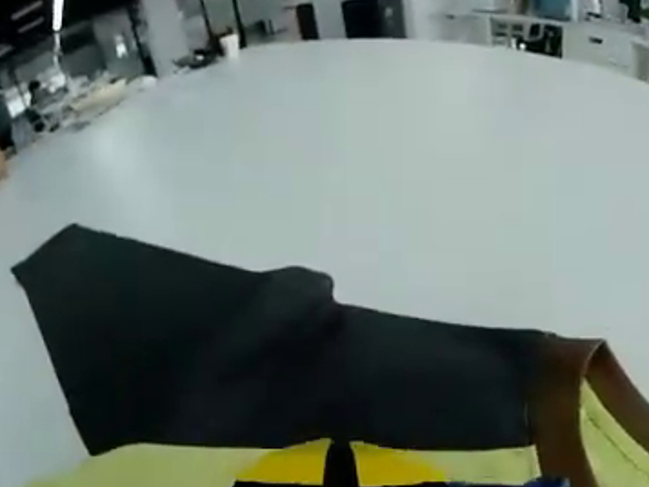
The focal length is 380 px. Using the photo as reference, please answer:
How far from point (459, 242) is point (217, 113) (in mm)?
479

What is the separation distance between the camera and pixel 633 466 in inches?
3.50

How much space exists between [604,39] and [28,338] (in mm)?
2267

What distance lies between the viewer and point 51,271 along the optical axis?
0.284 metres

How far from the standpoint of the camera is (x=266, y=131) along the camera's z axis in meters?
0.436

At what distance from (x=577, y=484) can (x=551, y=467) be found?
0.49 inches

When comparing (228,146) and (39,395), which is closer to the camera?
(39,395)

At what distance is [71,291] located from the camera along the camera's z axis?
252mm

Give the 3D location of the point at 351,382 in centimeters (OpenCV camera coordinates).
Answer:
(1.1, 5.7, 15.1)

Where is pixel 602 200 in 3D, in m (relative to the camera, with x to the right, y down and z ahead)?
(0.199, -0.035, 0.224)

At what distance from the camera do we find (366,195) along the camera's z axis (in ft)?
0.910

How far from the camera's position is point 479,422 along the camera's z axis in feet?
0.412

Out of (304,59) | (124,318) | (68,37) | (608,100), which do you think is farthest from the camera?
(68,37)

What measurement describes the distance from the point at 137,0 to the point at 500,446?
7156mm

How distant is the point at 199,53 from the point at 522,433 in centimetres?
148.8

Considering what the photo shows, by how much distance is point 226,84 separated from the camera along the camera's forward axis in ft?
2.539

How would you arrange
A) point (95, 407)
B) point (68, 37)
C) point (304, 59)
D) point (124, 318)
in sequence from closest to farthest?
point (95, 407)
point (124, 318)
point (304, 59)
point (68, 37)

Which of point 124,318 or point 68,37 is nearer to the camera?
point 124,318

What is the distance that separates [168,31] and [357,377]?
23.061 ft

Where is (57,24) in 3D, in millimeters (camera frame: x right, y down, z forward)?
(-4389, -3699, 4421)

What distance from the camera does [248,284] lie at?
21.7 centimetres

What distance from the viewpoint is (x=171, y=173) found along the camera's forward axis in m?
0.397

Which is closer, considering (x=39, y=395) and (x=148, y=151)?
(x=39, y=395)
